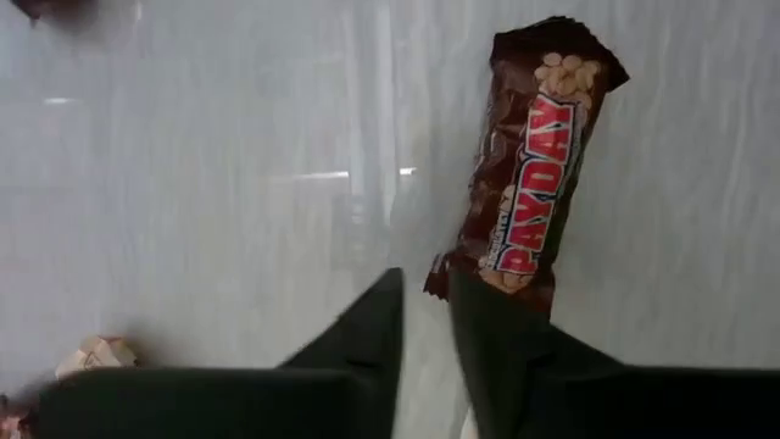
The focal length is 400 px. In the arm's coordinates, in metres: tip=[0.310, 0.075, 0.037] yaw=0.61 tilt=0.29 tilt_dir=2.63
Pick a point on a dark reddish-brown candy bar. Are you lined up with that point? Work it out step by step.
Dark reddish-brown candy bar: at (534, 171)
Where the gripper would land: (433, 268)
Offset right in the image: about 0.028 m
Offset up in the image: about 0.034 m
Image right, in the arm's axes = (cos(yaw), sin(yaw)) = (cos(0.61), sin(0.61)) = (0.820, 0.573)
Image up, in the arm's axes = (-sin(yaw), cos(yaw)) = (-0.573, 0.820)
Move = offset right * image right + offset up * image up = 0.028 * (0.820, 0.573) + 0.034 * (-0.573, 0.820) = (0.003, 0.044) m
Target = tip + move = (0.310, 0.075) + (0.003, 0.044) = (0.313, 0.119) m
Distance to move = sqrt(0.003^2 + 0.044^2) = 0.044 m
Lined up (within 0.02 m)? 0.044 >= 0.02, so no
